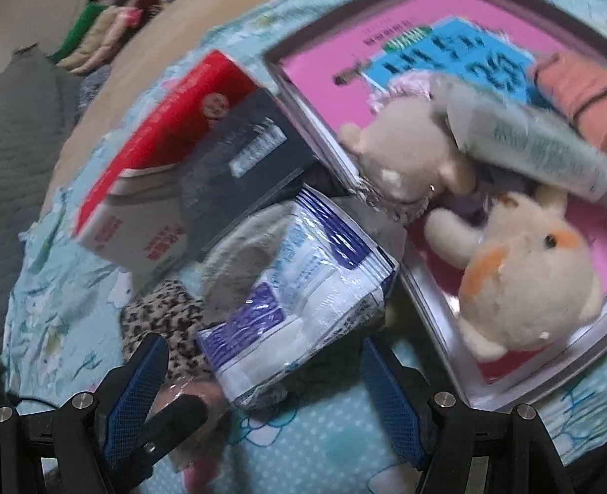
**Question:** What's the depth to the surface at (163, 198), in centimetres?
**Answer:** 19 cm.

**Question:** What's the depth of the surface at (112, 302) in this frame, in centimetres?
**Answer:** 26 cm.

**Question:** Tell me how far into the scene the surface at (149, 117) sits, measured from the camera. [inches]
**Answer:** 7 in.

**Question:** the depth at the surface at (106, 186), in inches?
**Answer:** 7 in.

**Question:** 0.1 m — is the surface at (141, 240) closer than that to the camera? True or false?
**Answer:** False.

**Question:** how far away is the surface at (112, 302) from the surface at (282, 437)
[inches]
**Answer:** 9 in.

